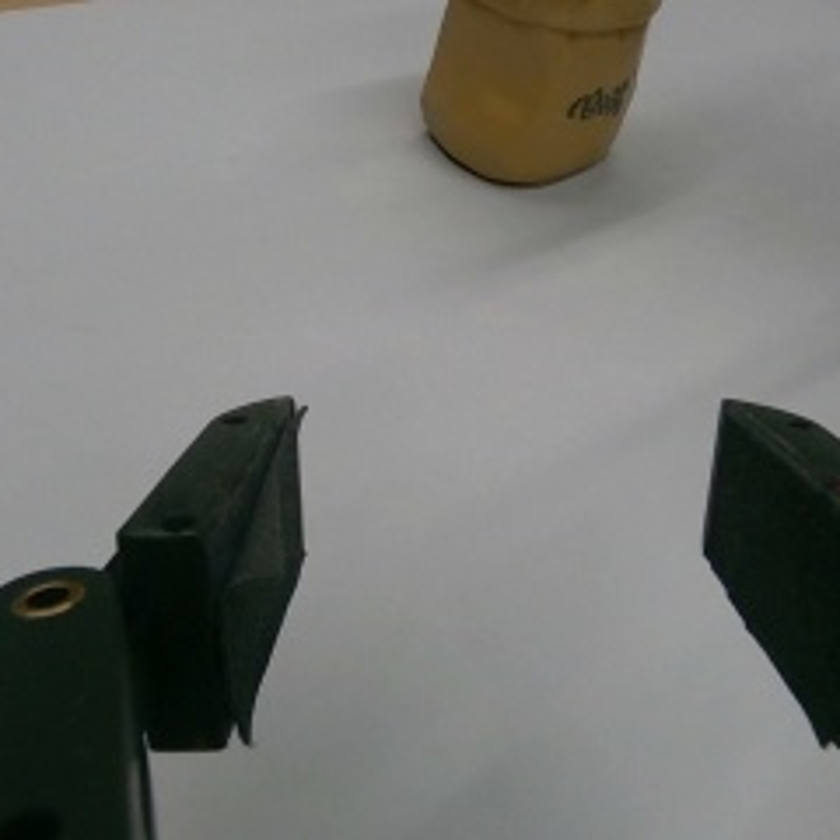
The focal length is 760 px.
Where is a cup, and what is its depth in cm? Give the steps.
Pixel: (533, 89)
Edge pixels: (425, 92), (631, 92)
Apparent span = 631 − 425 = 206 px
True span ≈ 8.0 cm
Distance = focal length × true span ÷ apparent span = 760 × 8.0 ÷ 206 = 29.5 cm
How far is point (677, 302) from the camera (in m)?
0.27
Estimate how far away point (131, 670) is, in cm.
6.0
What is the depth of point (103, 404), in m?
0.20
